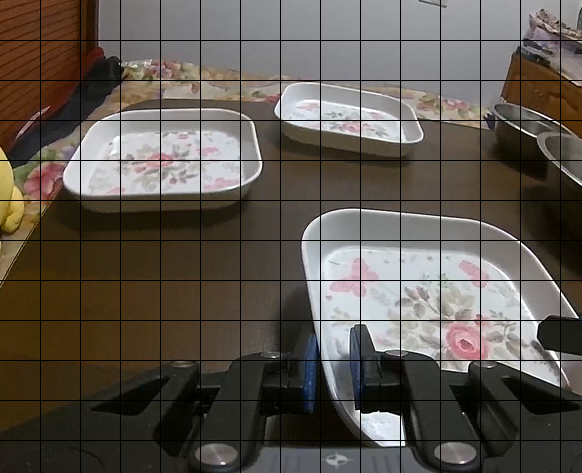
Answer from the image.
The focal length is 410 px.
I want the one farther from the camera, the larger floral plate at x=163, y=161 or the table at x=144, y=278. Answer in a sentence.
When the larger floral plate at x=163, y=161 and the table at x=144, y=278 are compared by camera distance, the farther is the larger floral plate.
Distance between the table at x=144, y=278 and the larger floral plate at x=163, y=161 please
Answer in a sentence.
Taking depth into account, the table at x=144, y=278 and the larger floral plate at x=163, y=161 are 133 mm apart.
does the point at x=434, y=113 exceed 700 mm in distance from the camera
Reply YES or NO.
YES
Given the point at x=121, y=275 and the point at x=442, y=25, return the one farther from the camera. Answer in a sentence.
From the camera's viewpoint, the farther of the point at x=121, y=275 and the point at x=442, y=25 is the point at x=442, y=25.
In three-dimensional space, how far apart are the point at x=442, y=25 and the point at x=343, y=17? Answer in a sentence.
Going straight from the point at x=442, y=25 to the point at x=343, y=17 covers 565 mm.
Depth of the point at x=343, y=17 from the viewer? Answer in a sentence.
The z-distance from the camera to the point at x=343, y=17 is 1930 mm.
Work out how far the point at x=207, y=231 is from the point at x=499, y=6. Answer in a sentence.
A string stretched from the point at x=207, y=231 to the point at x=499, y=6 would measure 2409 mm.
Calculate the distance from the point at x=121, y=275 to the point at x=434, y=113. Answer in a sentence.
The estimated distance from the point at x=434, y=113 to the point at x=121, y=275 is 1358 mm.
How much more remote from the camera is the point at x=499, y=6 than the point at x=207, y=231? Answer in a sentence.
The additional distance from the camera to the point at x=499, y=6, beyond the point at x=207, y=231, is 1583 mm.
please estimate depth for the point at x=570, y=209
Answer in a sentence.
The photo places the point at x=570, y=209 at a depth of 282 mm.
